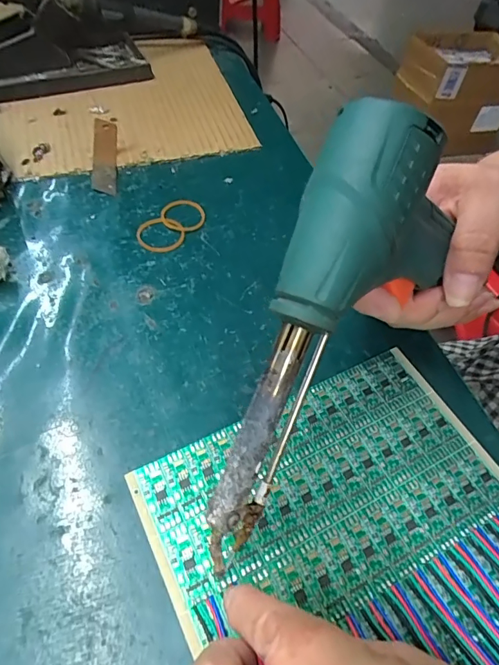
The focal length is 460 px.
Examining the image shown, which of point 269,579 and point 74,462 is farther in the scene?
point 74,462

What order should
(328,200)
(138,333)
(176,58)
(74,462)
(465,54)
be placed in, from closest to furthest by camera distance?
(328,200)
(74,462)
(138,333)
(176,58)
(465,54)

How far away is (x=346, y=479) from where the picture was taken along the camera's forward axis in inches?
8.71

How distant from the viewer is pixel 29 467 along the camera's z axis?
21.8cm

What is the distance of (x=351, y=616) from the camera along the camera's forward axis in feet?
0.616

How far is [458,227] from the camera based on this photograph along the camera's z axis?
0.212 m

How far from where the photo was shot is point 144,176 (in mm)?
352

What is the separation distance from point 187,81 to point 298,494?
390mm

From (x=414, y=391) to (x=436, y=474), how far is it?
0.046 meters

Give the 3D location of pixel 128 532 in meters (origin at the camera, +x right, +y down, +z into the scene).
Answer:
(-0.054, 0.090, 0.204)

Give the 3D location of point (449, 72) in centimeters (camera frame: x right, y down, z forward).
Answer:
(74.4, -96.7, 169.9)

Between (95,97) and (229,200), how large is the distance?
0.172m

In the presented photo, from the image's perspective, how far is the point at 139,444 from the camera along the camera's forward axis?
22.8cm

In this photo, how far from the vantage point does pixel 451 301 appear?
8.48 inches

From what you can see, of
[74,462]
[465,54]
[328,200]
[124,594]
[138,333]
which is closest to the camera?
[328,200]

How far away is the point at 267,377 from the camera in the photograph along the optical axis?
17.3 cm

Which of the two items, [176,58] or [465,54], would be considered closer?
[176,58]

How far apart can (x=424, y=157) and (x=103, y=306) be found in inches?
7.67

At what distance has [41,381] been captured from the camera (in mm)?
247

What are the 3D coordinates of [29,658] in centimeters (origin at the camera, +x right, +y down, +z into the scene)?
(-8.4, 12.5, 17.5)

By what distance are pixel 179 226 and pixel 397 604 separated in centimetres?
25.3

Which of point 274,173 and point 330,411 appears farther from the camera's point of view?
point 274,173
